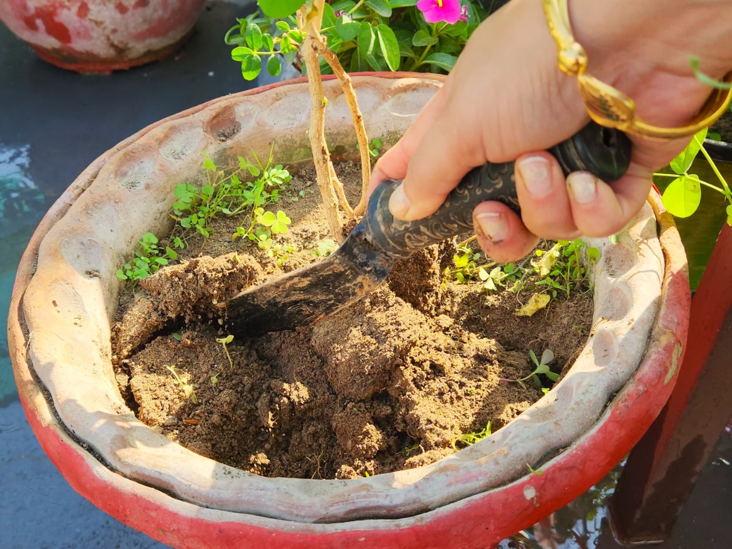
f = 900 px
Question: Find the distance between the black trowel handle at (x=491, y=186) and the camera. (Unit: centimeters) Return JSON.
Answer: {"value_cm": 36.7}

Question: What does the black trowel handle at (x=491, y=186) measure lengthwise in centimeters? Return JSON.
Answer: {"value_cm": 11.4}

Question: The garden trowel at (x=404, y=239) is how far from the camera in centimeters? Return JSON.
Answer: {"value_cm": 41.1}

